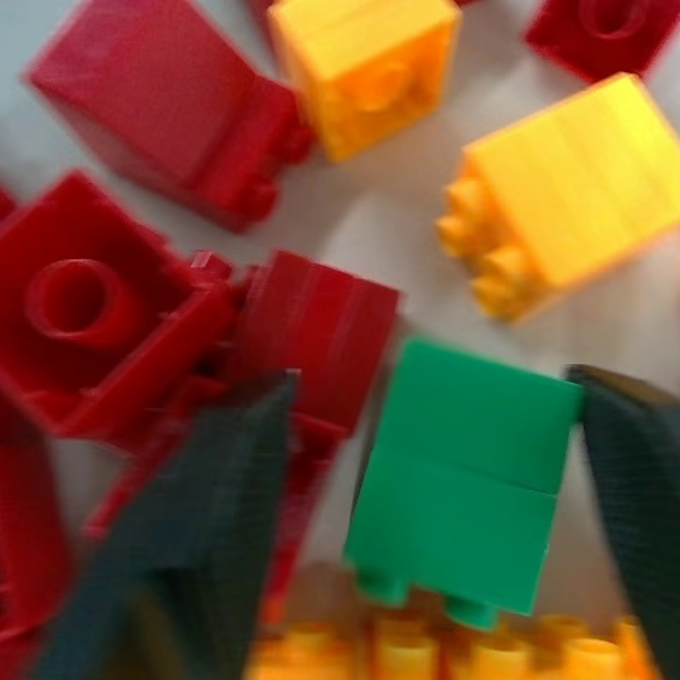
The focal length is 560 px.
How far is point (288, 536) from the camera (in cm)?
10.1
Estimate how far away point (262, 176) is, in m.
0.115
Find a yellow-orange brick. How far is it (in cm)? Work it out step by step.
Location: (554, 197)
Edges: (451, 255), (673, 132)
Size in pixels = √((673 - 451)² + (255 - 132)²) = 254 px
Real size ≈ 4.8 cm
Distance = focal length × real size / size in pixels = 560 × 4.8 / 254 = 10.6 cm
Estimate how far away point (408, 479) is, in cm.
9.4
